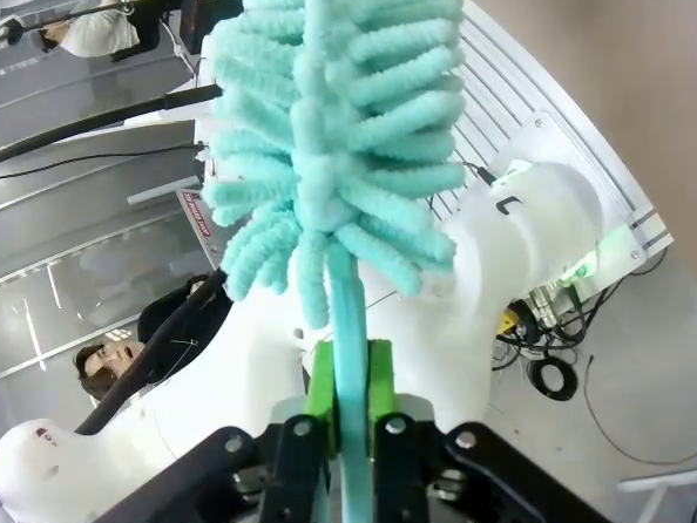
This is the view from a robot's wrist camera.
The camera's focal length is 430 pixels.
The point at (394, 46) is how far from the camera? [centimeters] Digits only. 9.8
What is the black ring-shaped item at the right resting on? The pale grey floor.
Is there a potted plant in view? No, there is no potted plant in view.
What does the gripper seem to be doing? Holding up a fluffy teal duster.
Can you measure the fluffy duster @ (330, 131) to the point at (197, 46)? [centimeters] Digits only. 245.0
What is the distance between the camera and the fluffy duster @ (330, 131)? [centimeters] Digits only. 9.9
